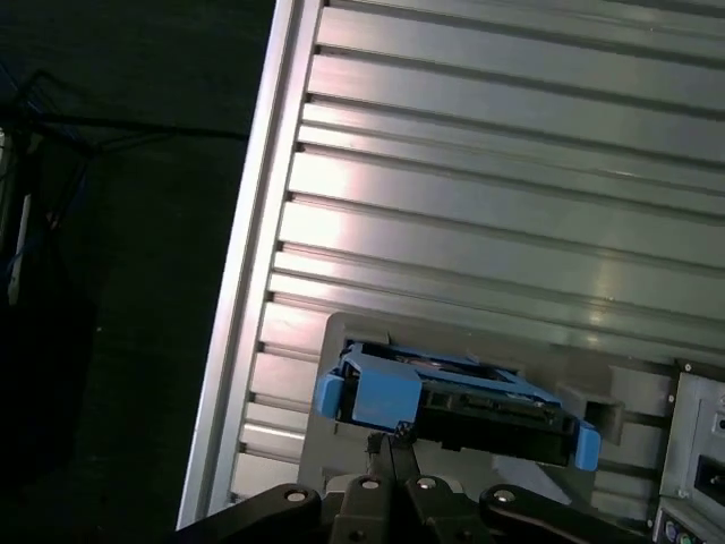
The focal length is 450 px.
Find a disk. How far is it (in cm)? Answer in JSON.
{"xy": [453, 402], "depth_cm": 19.0}
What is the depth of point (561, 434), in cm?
18.7
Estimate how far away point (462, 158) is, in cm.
34.8
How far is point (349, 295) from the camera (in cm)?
34.7
